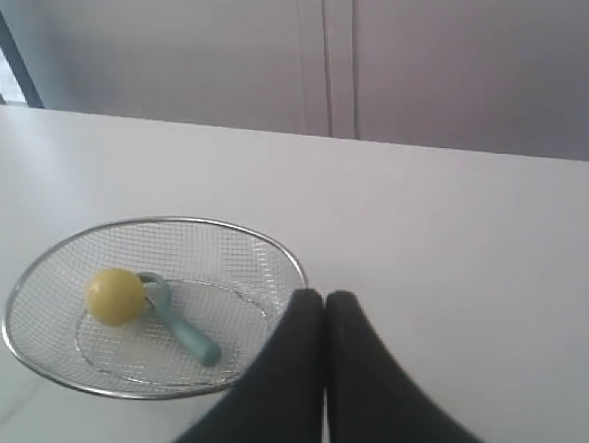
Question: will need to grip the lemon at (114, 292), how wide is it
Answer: 5.9 centimeters

